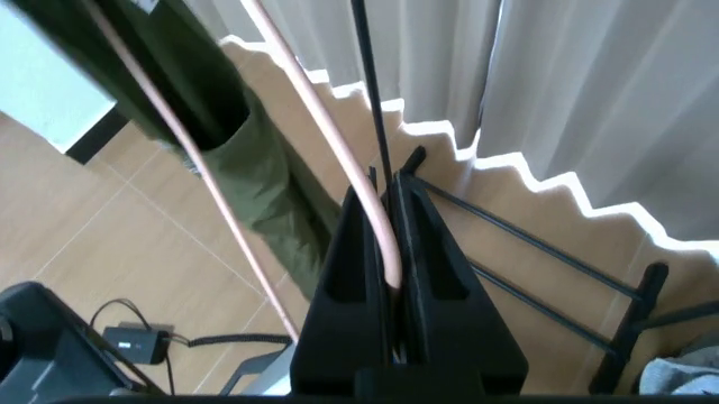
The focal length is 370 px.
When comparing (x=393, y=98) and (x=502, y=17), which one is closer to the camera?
(x=502, y=17)

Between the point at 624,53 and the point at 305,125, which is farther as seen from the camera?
the point at 305,125

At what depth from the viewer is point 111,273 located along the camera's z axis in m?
1.259

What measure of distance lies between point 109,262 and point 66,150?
0.516m

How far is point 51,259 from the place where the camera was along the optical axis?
1334 mm

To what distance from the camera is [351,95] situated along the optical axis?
1.349 m

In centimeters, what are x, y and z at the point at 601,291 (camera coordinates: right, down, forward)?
(62.5, 23.0, 92.7)

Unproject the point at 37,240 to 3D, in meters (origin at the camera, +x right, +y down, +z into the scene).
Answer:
(-1.220, 0.151, 1.382)

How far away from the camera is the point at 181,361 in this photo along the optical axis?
1083 millimetres

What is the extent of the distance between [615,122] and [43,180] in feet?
6.578

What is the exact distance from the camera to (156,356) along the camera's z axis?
1079 mm

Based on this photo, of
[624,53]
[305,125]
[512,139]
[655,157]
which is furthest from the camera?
[305,125]

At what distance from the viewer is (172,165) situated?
139.3 centimetres

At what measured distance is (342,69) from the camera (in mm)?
1239

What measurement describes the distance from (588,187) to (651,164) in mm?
176

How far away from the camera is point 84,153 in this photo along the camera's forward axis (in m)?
1.475

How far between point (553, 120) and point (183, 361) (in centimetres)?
122.9

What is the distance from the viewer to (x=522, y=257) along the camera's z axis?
1.005 metres

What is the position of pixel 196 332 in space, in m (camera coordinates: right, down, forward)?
(-0.494, 0.404, 1.115)

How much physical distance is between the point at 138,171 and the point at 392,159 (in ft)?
3.224

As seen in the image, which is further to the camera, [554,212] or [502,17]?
[554,212]

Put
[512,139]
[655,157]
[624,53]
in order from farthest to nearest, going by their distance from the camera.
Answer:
[512,139], [655,157], [624,53]

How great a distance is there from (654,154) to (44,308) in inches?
45.42
